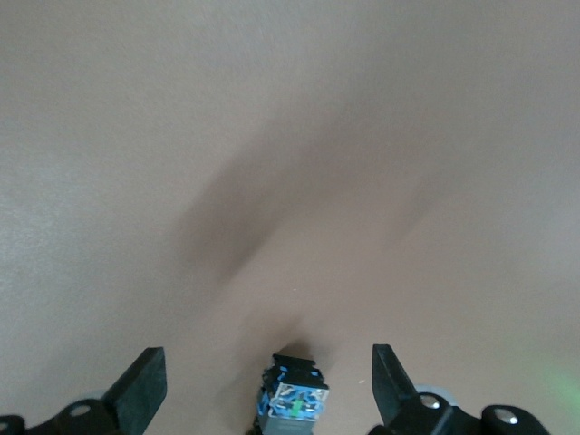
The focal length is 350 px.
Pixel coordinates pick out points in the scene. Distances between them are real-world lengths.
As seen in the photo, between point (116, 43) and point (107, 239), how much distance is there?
9.6 centimetres

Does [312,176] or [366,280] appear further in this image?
[366,280]

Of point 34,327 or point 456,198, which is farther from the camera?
point 456,198

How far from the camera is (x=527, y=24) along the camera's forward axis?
0.698 ft

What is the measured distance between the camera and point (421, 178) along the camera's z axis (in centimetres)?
22.3

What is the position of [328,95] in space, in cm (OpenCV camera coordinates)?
(2.0, -6.9, 19.3)

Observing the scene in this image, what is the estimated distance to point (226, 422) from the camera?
0.235 m

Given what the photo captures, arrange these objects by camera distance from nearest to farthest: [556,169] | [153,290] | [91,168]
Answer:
[91,168], [153,290], [556,169]

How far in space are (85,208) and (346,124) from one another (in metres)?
0.146

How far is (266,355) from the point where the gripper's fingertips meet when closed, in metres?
0.070

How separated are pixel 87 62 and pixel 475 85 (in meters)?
0.214

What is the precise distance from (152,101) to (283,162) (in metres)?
0.073

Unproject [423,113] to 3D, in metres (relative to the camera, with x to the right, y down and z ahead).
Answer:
(0.079, -0.065, 0.211)

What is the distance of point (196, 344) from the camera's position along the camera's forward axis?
0.699 ft

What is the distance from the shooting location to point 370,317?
0.795 ft

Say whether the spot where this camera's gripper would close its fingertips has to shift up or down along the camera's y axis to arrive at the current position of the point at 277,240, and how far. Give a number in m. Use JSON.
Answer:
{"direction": "up", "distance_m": 0.051}

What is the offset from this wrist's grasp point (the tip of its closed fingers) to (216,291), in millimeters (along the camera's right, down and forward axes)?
(-35, -21, 42)

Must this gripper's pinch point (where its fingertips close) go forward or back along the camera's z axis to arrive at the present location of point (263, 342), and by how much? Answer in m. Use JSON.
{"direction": "forward", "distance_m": 0.061}

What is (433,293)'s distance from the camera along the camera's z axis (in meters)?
0.252

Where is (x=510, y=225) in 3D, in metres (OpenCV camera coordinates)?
(0.158, 0.003, 0.253)

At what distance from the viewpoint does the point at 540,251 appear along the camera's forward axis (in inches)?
10.58

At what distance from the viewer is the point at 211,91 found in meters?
0.177

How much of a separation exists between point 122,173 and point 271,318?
0.121m

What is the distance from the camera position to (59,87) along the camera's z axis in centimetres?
15.9

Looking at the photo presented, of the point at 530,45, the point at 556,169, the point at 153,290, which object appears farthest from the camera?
the point at 556,169

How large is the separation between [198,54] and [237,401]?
212mm
